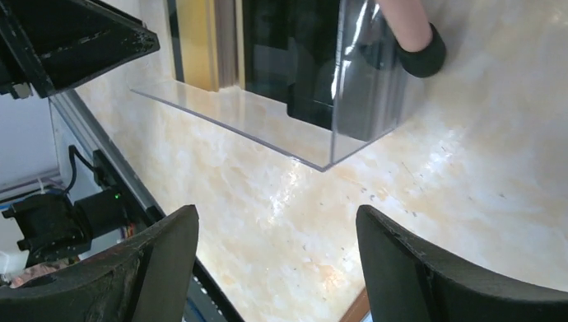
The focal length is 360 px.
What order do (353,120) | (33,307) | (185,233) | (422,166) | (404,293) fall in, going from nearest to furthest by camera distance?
1. (33,307)
2. (404,293)
3. (185,233)
4. (353,120)
5. (422,166)

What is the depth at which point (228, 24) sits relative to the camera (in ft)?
0.779

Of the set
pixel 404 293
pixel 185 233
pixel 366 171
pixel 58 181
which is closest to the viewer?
pixel 404 293

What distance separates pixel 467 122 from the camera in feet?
0.556

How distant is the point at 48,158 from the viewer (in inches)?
31.20

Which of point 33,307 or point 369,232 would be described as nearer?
point 33,307

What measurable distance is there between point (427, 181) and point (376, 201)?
1.48 inches

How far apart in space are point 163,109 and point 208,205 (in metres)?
0.114

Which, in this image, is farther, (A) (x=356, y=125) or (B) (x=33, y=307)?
(A) (x=356, y=125)

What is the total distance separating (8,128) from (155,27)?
0.538 meters

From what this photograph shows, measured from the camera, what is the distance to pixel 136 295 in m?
0.085

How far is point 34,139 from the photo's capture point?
2.418 ft

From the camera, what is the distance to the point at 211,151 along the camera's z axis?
0.340 m

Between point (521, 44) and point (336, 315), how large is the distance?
0.231 meters

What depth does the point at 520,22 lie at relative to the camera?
0.467ft

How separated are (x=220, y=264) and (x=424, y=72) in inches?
12.78

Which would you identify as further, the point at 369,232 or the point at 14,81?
the point at 14,81

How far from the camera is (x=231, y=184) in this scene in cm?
33.4

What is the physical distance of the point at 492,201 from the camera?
6.79 inches

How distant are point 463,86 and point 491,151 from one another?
3.3cm

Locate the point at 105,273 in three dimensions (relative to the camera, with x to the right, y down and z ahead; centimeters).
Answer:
(-3.9, 2.4, 7.7)

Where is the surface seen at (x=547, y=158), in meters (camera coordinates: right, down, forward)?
(0.113, -0.001, 0.151)

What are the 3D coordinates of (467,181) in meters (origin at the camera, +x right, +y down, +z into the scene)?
(0.093, 0.010, 0.178)
